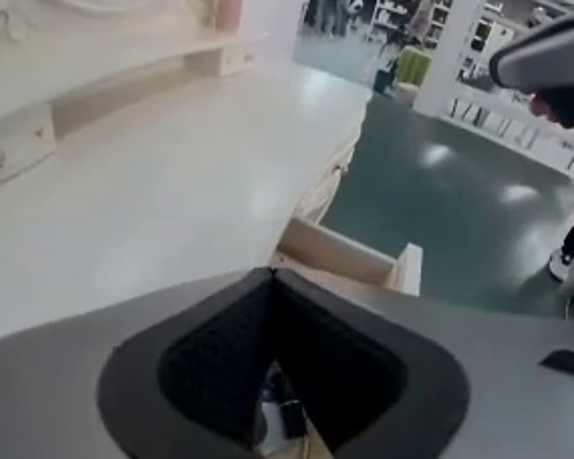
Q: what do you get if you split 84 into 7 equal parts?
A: each part is 12.
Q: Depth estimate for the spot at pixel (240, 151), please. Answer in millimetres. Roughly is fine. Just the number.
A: 426
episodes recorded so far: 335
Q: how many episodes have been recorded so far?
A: 335 episodes have been recorded so far.
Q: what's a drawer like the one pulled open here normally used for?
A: storing small things
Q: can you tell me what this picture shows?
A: a gripper's dark jaws are over an open drawer of a glossy cream-white desk, with a dark green floor and a cluttered room behind it.
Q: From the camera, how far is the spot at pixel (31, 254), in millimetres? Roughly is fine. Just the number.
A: 239
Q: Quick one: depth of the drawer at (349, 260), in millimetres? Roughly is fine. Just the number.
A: 441
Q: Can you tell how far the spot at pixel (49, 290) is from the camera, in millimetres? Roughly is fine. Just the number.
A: 228
